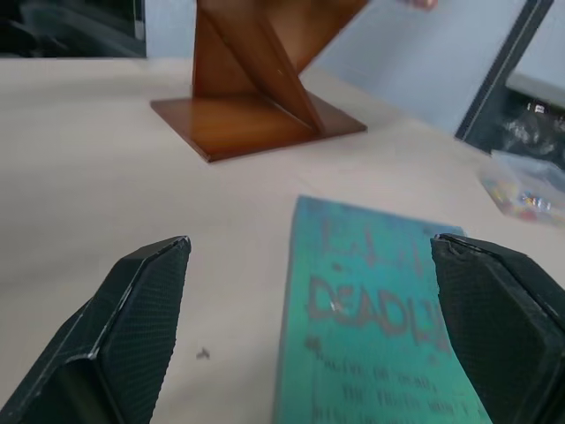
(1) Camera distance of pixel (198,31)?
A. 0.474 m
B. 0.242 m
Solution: A
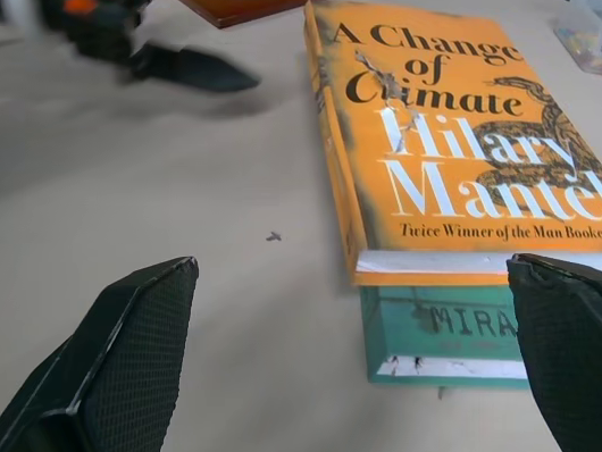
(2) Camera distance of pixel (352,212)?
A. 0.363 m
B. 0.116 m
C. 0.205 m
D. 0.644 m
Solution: C
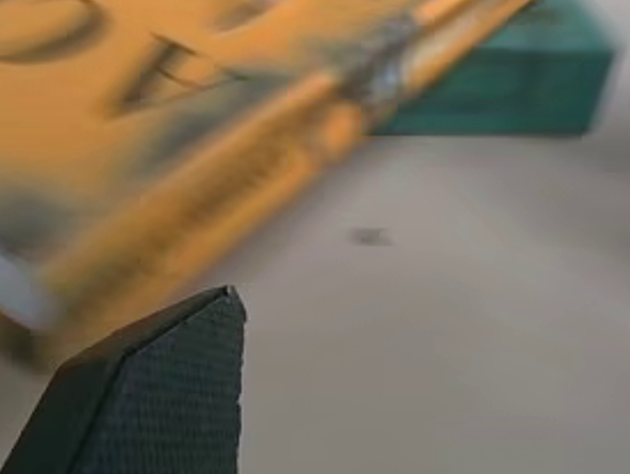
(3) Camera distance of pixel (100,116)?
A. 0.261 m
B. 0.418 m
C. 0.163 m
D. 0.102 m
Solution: C
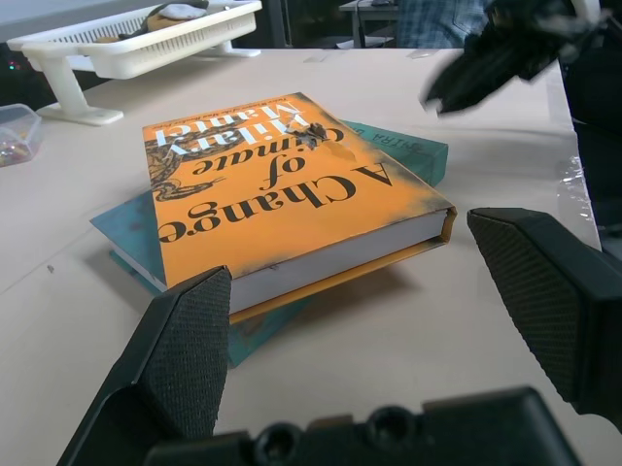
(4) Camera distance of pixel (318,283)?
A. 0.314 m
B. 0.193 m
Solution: B
